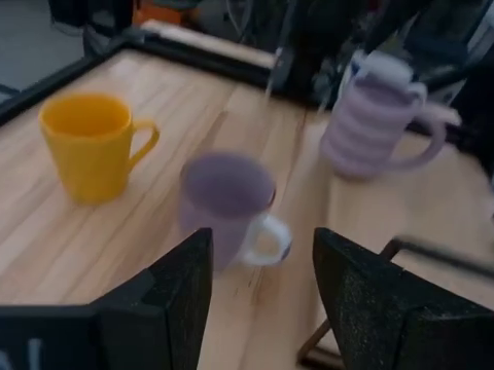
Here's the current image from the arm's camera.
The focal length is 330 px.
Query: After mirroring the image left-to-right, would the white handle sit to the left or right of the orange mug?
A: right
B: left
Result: B
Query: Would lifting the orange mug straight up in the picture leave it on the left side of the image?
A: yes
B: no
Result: A
